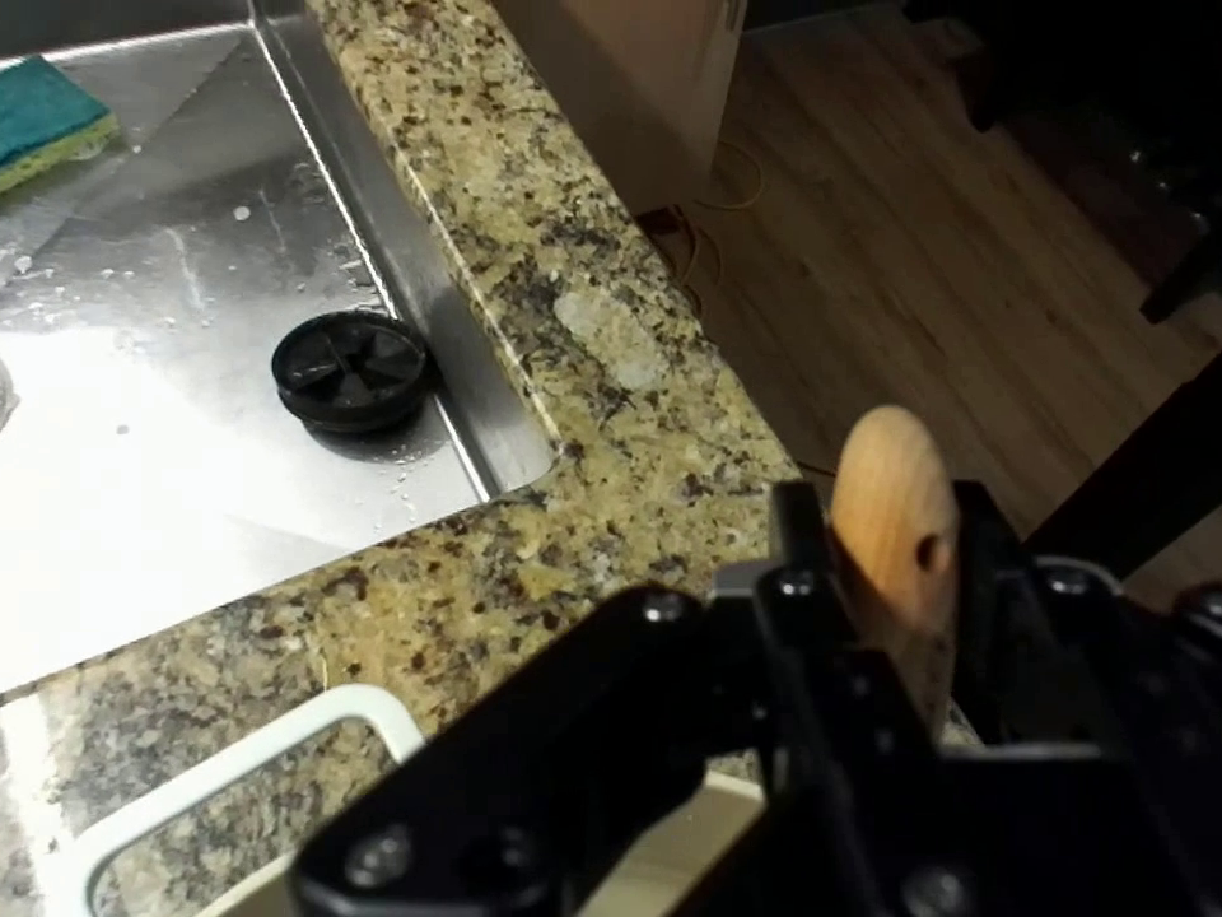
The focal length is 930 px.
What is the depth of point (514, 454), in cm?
46.7
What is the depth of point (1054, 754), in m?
0.098
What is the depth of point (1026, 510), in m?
1.458
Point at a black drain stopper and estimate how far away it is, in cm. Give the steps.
Pixel: (350, 369)
Opposite edges: (278, 387), (432, 359)
Apparent span = √((432 − 278)² + (387 − 359)²) = 157 px
Physical span ≈ 8.5 cm
Distance from the camera = focal length × physical span / apparent span = 930 × 8.5 / 157 = 50.4 cm
